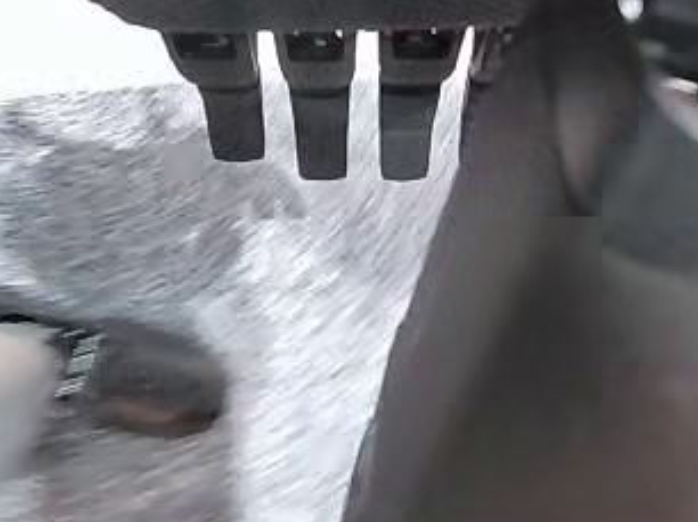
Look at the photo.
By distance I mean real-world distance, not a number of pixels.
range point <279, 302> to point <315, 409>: 83 mm.
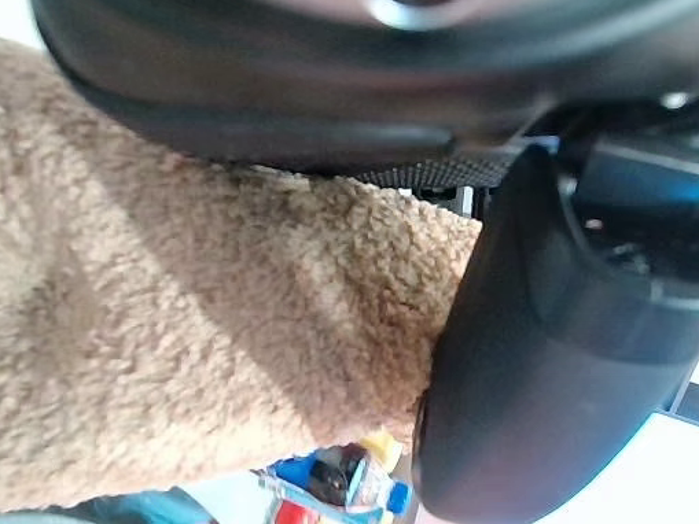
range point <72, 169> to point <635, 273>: 82 mm.
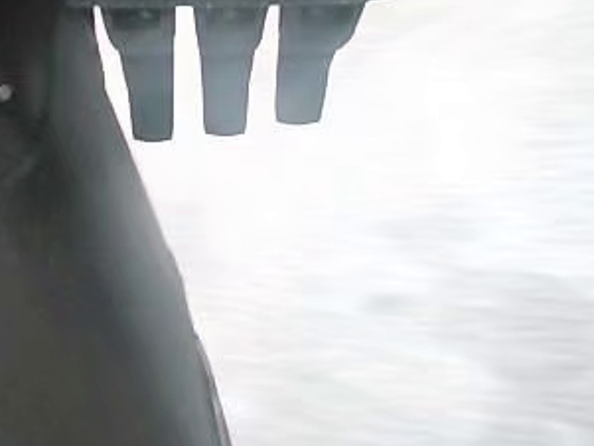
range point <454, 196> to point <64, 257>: 495 mm.
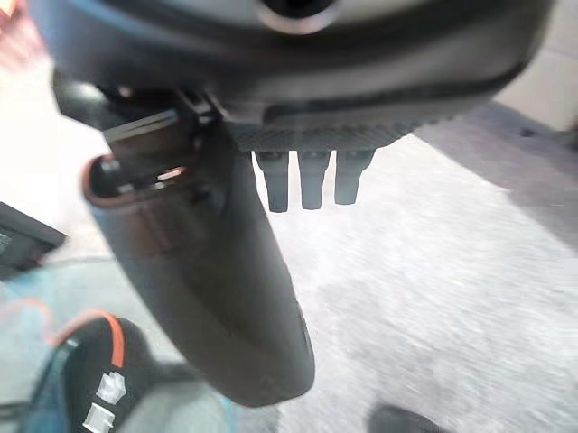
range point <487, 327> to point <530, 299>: 94 mm.
